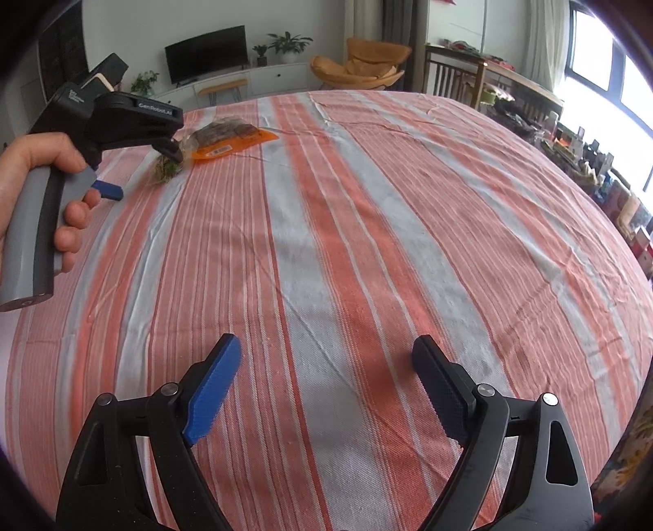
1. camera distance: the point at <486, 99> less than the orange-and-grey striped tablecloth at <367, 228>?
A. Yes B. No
B. No
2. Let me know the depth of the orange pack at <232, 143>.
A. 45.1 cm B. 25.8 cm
B. 25.8 cm
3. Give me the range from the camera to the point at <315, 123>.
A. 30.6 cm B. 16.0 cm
A. 30.6 cm
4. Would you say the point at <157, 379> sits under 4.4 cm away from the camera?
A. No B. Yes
A. No
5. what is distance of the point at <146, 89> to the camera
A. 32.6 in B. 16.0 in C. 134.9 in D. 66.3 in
D. 66.3 in
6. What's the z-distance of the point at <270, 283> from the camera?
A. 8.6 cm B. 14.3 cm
B. 14.3 cm
